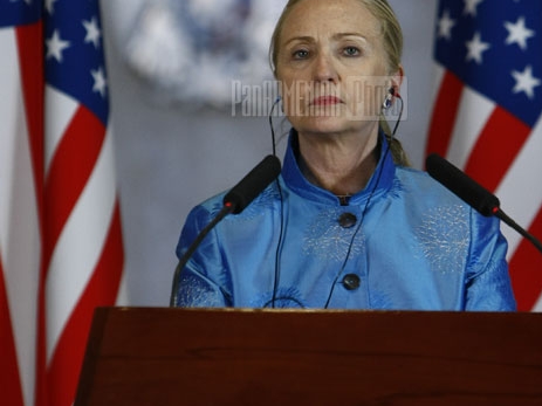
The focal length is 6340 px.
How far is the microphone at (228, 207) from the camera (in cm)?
729.3
